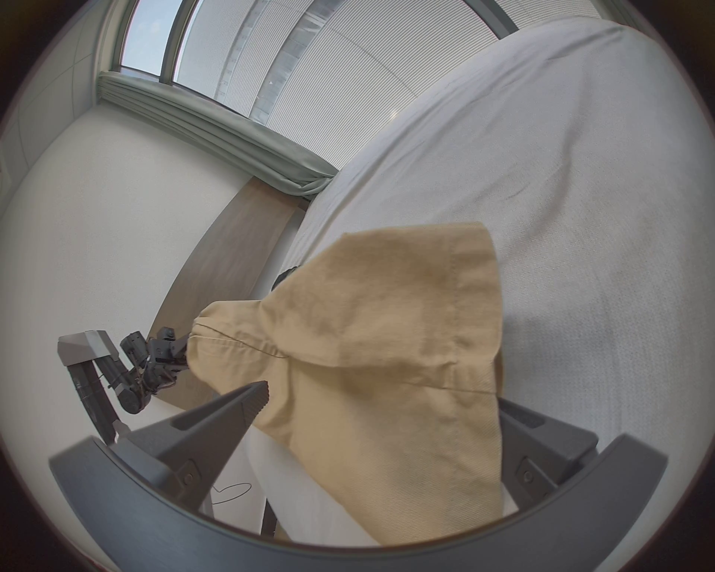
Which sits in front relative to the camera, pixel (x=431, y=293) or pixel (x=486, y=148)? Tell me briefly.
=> Of pixel (x=431, y=293) and pixel (x=486, y=148), the one in front from the camera's view is pixel (x=431, y=293).
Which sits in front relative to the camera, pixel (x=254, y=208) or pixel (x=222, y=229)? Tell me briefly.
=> Of pixel (x=254, y=208) and pixel (x=222, y=229), the one in front from the camera's view is pixel (x=222, y=229).
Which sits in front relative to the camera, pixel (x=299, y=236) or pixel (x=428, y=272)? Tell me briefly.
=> Of pixel (x=299, y=236) and pixel (x=428, y=272), the one in front from the camera's view is pixel (x=428, y=272).
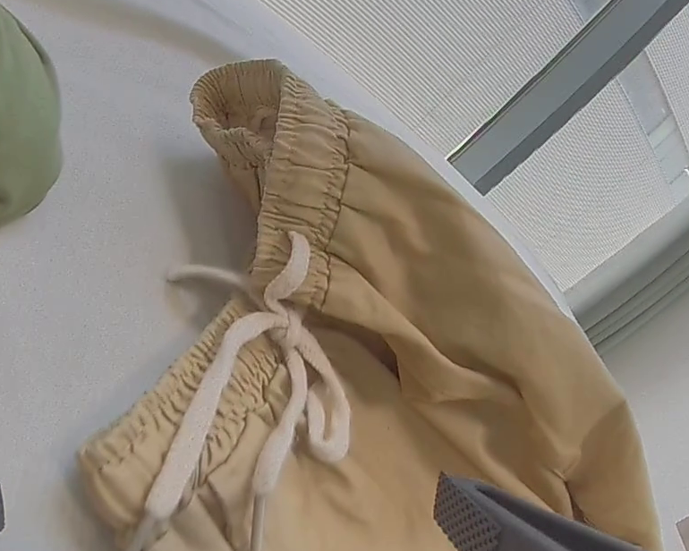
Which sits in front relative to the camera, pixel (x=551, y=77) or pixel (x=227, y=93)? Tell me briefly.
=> Of pixel (x=551, y=77) and pixel (x=227, y=93), the one in front from the camera's view is pixel (x=227, y=93).
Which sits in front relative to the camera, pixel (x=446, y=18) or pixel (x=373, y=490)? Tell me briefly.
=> Of pixel (x=446, y=18) and pixel (x=373, y=490), the one in front from the camera's view is pixel (x=373, y=490).
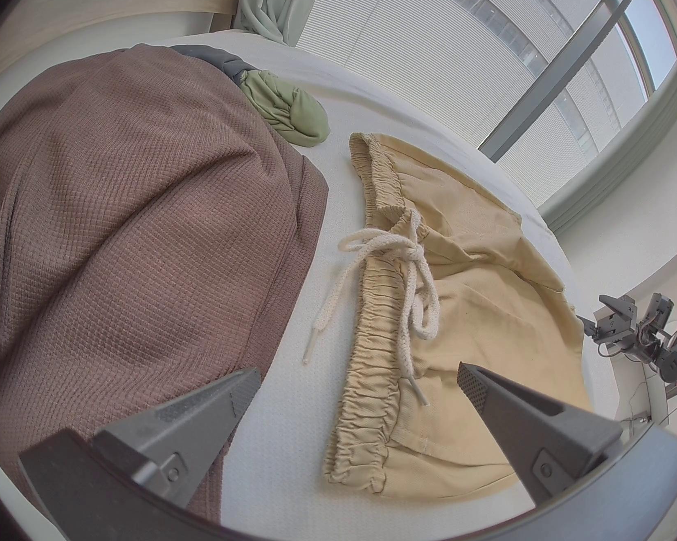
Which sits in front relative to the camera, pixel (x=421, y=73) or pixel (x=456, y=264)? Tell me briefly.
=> Of pixel (x=421, y=73) and pixel (x=456, y=264), the one in front from the camera's view is pixel (x=456, y=264).
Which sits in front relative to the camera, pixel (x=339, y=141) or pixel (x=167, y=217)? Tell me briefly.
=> Of pixel (x=339, y=141) and pixel (x=167, y=217), the one in front from the camera's view is pixel (x=167, y=217).
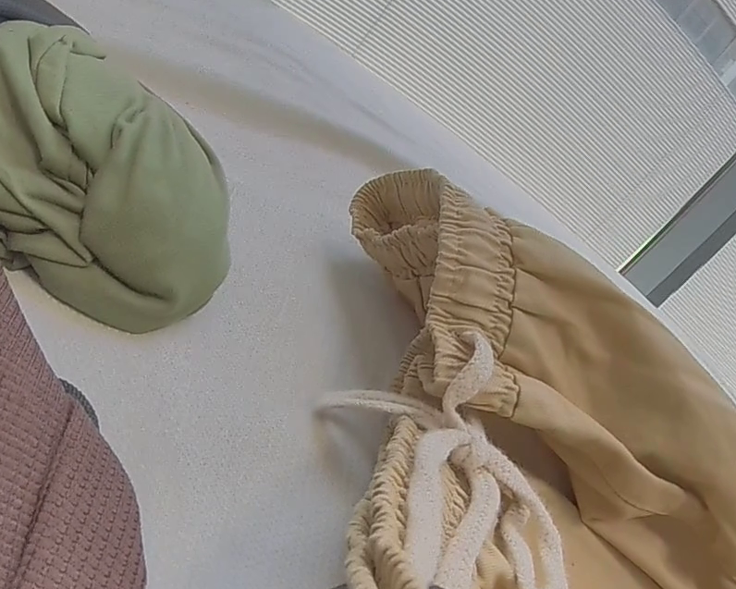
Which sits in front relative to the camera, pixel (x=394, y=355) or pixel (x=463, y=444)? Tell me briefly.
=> Of pixel (x=394, y=355) and pixel (x=463, y=444), the one in front from the camera's view is pixel (x=463, y=444).
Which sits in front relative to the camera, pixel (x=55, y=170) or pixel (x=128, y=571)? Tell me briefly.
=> Of pixel (x=55, y=170) and pixel (x=128, y=571), the one in front from the camera's view is pixel (x=128, y=571).
